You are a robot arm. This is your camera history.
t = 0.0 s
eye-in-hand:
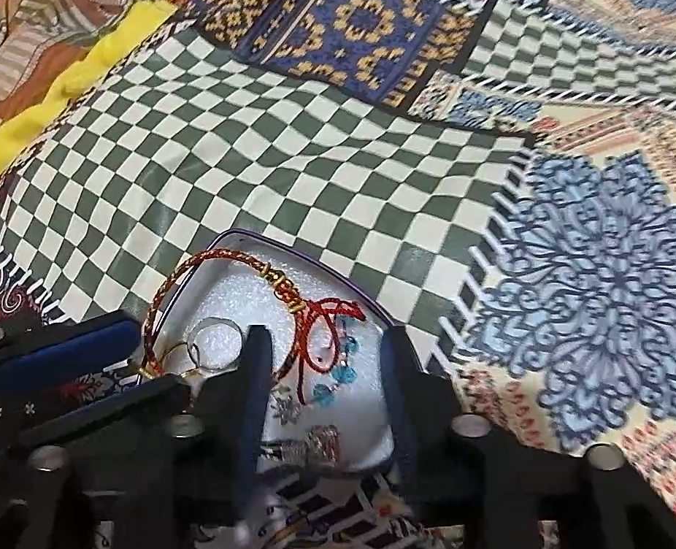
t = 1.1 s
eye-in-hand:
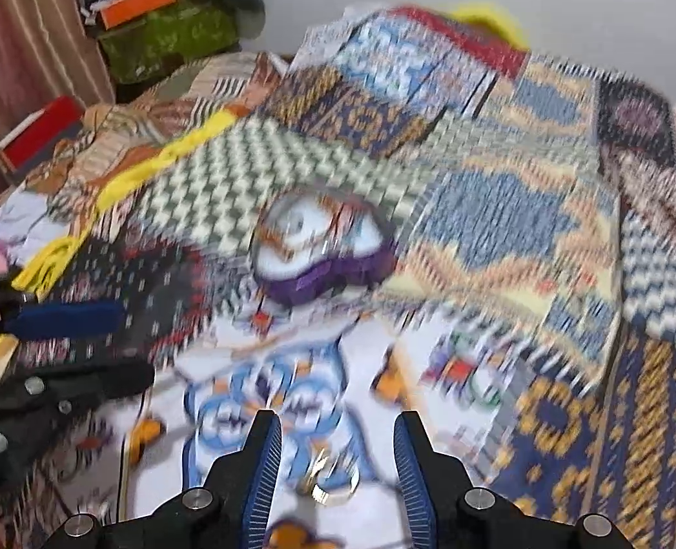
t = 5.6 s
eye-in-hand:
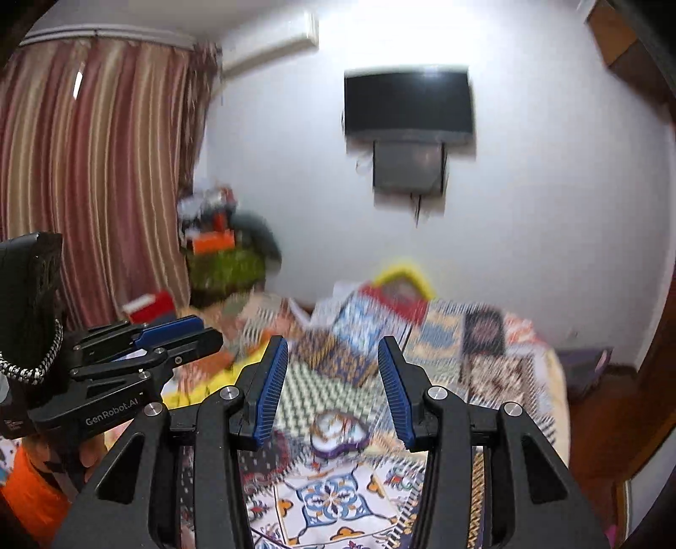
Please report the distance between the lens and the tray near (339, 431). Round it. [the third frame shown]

Maybe 16 in.

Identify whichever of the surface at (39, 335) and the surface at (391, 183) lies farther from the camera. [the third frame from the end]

The surface at (391, 183) is farther.

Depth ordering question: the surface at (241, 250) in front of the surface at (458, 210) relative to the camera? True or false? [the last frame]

false

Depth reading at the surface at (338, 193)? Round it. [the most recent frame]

Somewhere near 62 in.

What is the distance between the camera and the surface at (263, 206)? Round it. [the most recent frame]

About 73 in.

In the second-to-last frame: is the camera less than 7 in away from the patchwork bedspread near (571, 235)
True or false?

false

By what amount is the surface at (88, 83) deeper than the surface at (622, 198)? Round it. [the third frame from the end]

6 in.

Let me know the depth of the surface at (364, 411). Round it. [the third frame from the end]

The depth is 6 in.

